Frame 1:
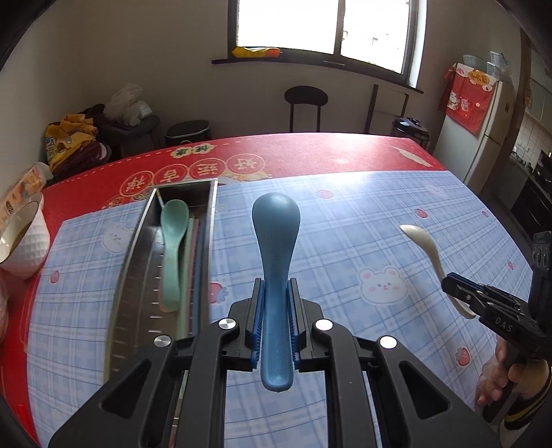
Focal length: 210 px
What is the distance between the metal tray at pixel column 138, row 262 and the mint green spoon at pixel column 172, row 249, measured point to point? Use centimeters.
4.5 cm
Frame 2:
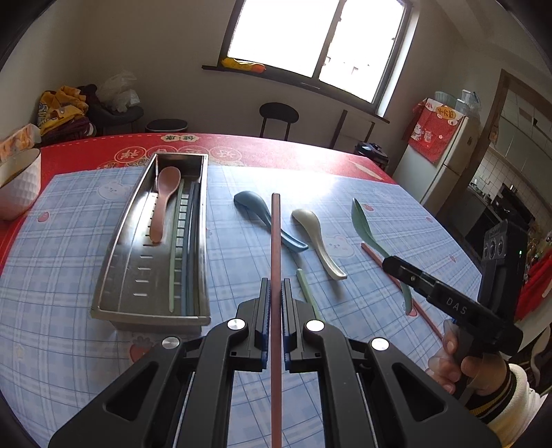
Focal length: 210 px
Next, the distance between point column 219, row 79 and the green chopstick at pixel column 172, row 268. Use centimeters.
118.5 cm
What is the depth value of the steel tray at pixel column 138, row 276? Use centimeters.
18.1 cm
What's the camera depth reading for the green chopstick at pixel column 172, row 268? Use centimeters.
20.0 cm
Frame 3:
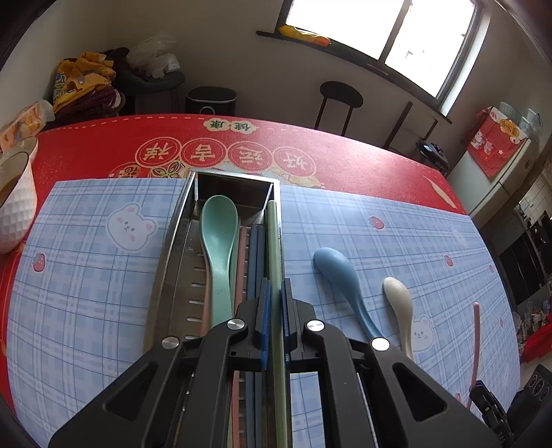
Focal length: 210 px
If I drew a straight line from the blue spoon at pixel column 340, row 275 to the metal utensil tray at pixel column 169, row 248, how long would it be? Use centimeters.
15.7 cm
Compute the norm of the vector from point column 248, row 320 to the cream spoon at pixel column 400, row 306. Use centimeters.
19.2 cm
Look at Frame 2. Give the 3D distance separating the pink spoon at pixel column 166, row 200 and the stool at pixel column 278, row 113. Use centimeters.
113.4 cm
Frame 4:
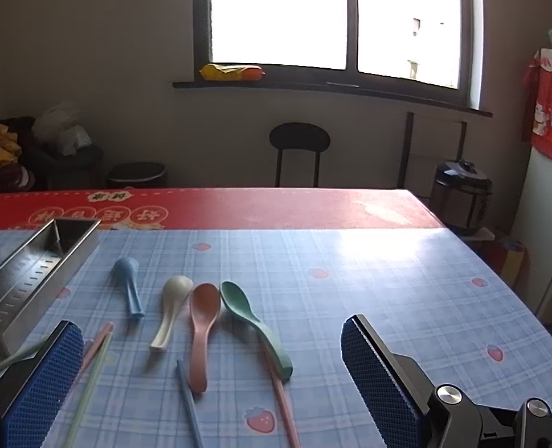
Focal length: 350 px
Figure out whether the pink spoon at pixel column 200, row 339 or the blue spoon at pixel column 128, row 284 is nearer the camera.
the pink spoon
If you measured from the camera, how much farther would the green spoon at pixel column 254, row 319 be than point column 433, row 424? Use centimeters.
30.4 cm
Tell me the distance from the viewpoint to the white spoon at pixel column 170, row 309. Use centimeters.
38.0 cm
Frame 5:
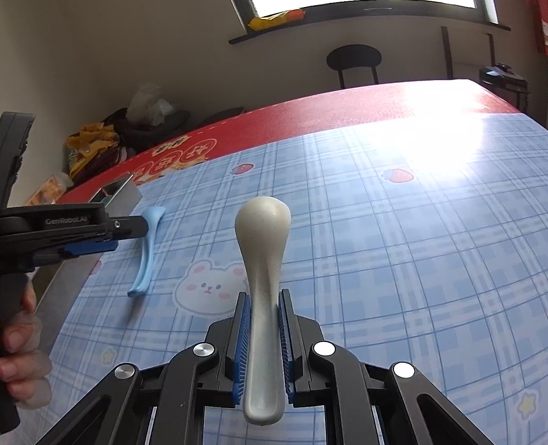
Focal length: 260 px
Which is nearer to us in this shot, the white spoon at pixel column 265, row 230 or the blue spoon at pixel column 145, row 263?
the white spoon
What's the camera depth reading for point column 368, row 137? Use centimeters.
28.1 cm
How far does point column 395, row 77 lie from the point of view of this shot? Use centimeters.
99.8 cm
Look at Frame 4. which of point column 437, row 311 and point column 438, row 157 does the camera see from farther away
point column 438, row 157
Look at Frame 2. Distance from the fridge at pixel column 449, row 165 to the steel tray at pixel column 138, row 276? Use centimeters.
202.9 cm
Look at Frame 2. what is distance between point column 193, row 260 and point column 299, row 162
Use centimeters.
39.3 cm
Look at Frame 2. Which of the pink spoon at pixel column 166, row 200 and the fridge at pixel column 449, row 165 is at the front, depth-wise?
the pink spoon
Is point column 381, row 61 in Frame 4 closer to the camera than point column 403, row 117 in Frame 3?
no
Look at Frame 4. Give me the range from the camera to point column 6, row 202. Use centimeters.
64.1 cm
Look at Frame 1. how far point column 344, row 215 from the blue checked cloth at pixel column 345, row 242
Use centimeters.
5.2 cm
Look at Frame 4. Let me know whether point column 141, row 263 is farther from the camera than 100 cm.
no
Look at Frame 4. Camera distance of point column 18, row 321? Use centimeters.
29.2 cm
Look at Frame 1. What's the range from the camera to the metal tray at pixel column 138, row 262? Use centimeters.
19.7 cm
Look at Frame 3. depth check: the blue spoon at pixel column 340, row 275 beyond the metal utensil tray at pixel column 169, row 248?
yes
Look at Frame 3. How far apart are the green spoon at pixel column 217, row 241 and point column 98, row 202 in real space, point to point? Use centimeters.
17.1 cm
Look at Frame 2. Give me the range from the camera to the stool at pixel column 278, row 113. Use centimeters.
115.7 cm
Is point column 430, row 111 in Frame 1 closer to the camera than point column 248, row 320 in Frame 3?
no
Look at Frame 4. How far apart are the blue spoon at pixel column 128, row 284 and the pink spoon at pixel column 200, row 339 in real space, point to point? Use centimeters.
14.6 cm
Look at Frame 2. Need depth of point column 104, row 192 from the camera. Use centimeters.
25.3 cm
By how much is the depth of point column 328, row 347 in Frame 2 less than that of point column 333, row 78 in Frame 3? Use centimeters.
83.9 cm
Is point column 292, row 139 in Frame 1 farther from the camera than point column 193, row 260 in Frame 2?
yes
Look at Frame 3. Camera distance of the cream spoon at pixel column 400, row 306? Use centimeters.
19.5 cm
